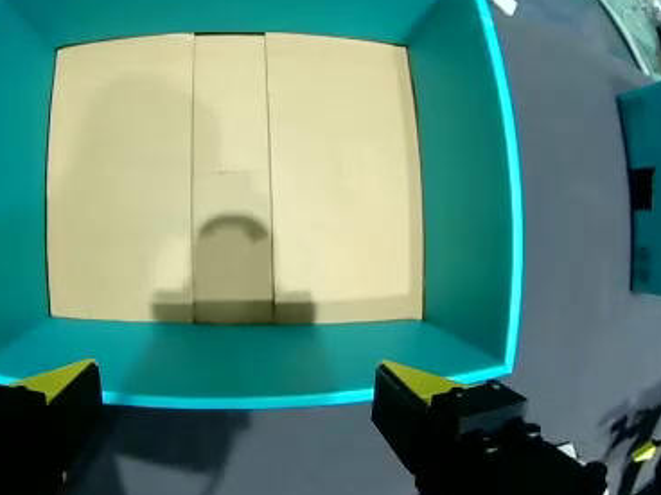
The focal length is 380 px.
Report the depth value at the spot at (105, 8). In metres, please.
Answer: 0.227 metres
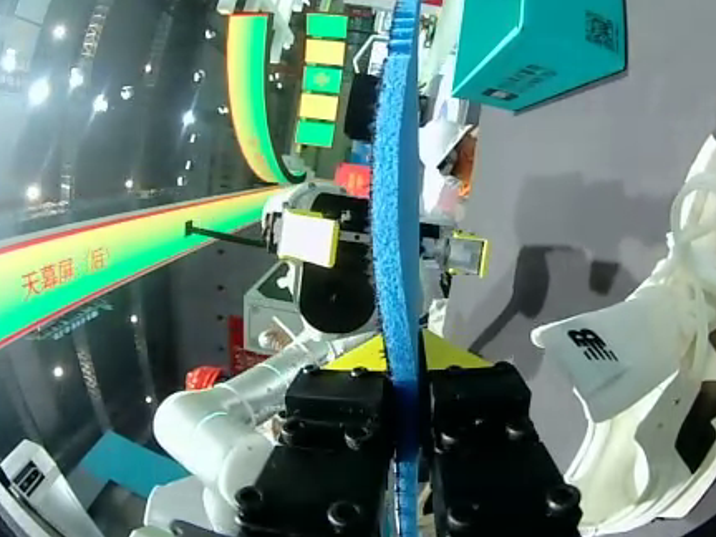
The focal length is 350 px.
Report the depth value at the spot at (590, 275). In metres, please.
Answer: 0.339 metres
